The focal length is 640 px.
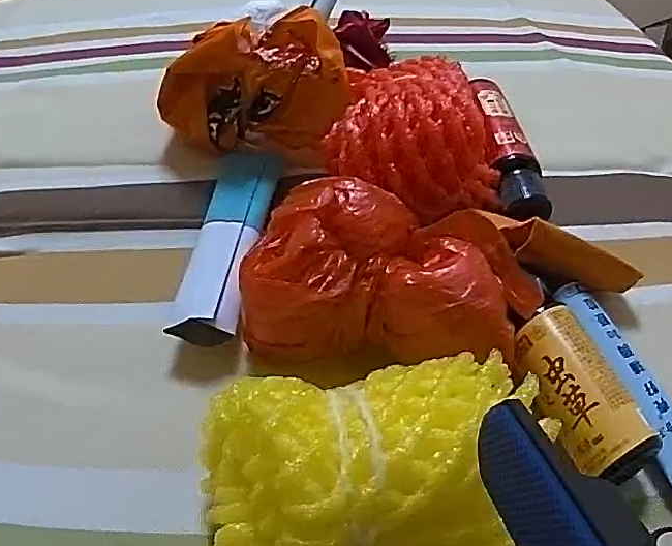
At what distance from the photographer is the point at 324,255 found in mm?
160

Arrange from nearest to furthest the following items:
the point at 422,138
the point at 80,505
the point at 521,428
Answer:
the point at 521,428 → the point at 80,505 → the point at 422,138

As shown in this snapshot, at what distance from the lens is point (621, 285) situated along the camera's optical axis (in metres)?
0.199

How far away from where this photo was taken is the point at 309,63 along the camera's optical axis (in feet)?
0.694

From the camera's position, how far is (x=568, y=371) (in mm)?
163

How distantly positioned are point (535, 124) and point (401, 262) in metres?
0.149

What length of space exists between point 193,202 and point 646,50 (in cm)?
29.5

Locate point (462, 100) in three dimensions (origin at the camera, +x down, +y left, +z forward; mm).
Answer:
(-53, -41, 192)

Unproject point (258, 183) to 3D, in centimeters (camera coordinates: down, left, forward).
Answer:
(-3.2, 2.7, 22.4)

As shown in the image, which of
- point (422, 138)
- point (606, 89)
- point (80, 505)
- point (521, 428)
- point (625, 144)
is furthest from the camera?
point (606, 89)

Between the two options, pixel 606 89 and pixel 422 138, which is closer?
pixel 422 138

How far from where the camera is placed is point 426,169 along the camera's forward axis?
0.177 metres

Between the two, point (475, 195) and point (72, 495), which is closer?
point (72, 495)

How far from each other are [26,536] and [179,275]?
97 mm

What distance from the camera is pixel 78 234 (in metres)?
0.211

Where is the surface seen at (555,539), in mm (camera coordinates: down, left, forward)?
(40, -35, 87)

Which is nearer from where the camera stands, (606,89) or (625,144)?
(625,144)

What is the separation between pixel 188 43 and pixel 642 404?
272 mm

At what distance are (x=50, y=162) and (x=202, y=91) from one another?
7.1 centimetres

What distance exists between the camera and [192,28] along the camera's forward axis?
32.4 cm

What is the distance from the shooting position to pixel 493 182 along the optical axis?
0.218 m

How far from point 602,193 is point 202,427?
0.181 meters

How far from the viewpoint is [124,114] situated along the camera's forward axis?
26.4 centimetres
